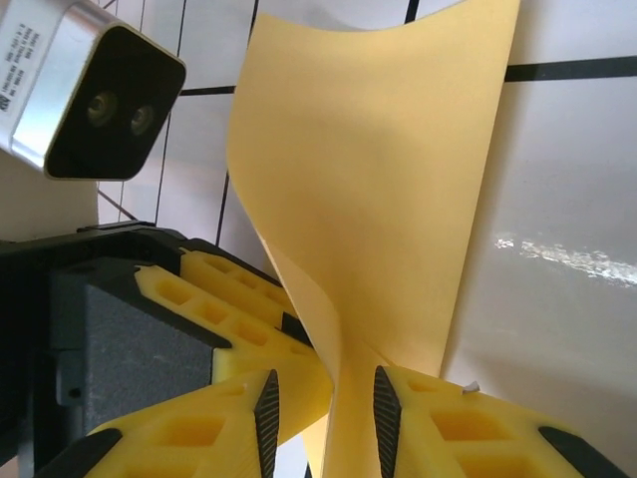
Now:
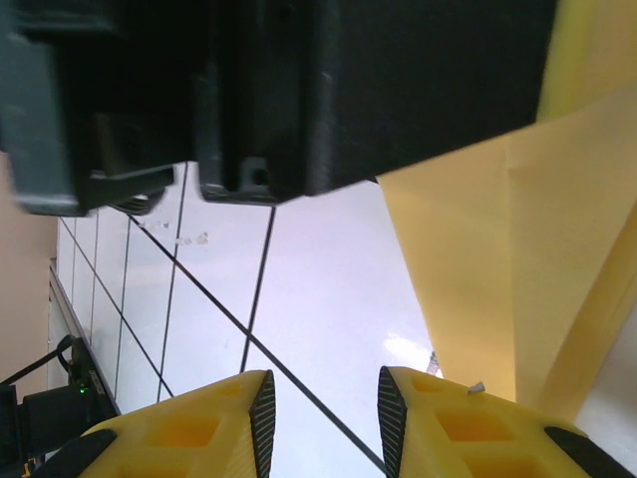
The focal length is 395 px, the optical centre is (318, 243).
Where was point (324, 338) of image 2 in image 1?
hidden
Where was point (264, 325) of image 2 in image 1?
hidden
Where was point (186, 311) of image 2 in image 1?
hidden
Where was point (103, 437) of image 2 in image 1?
on the gripper
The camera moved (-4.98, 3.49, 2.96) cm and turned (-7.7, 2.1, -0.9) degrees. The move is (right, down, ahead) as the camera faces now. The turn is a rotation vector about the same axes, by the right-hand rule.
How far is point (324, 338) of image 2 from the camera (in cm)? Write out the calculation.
In image 1: hidden, so can't triangulate
Depth by eye ≈ 16.7 cm
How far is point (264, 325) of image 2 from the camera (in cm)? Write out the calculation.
In image 1: hidden, so can't triangulate
Depth by eye ≈ 19.9 cm
